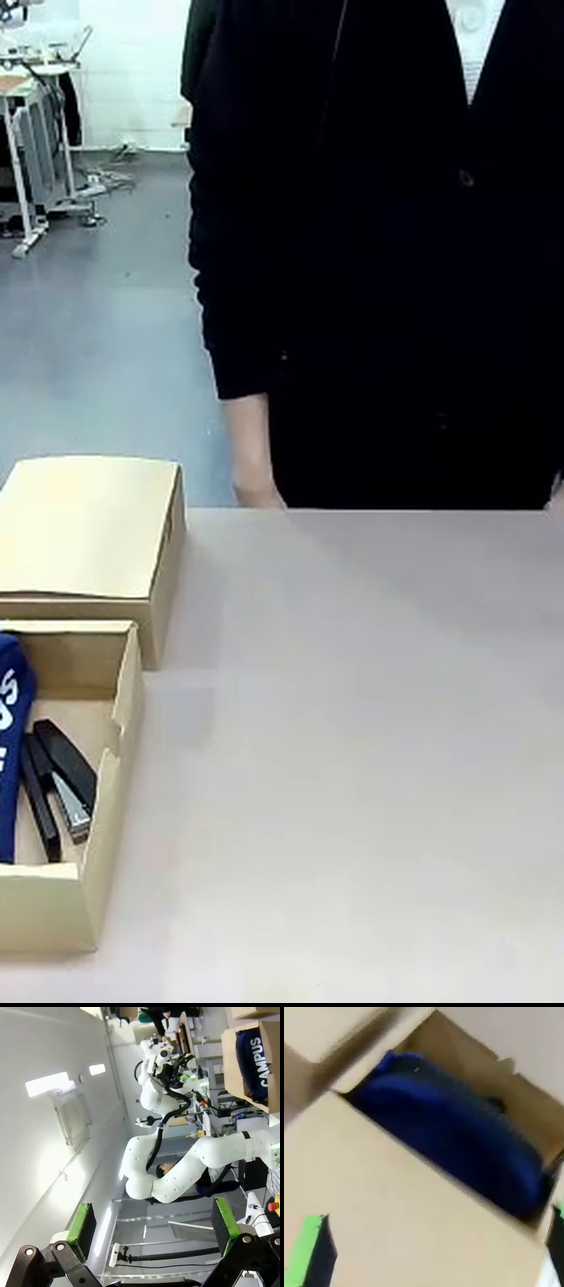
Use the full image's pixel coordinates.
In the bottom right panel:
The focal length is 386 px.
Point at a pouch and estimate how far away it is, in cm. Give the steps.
Location: (444, 1128)
Opposite edges: (372, 1071), (550, 1188)
Size in the image = √((550 - 372)² + (1188 - 1071)²) = 213 px
Real size ≈ 21.4 cm
Depth = focal length · real size / size in the image = 386 · 21.4 / 213 = 38.8 cm
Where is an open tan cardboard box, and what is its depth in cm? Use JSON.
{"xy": [401, 1251], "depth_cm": 27.8}
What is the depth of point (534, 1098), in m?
0.451
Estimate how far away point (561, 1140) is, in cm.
46.8
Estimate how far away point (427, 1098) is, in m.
0.339
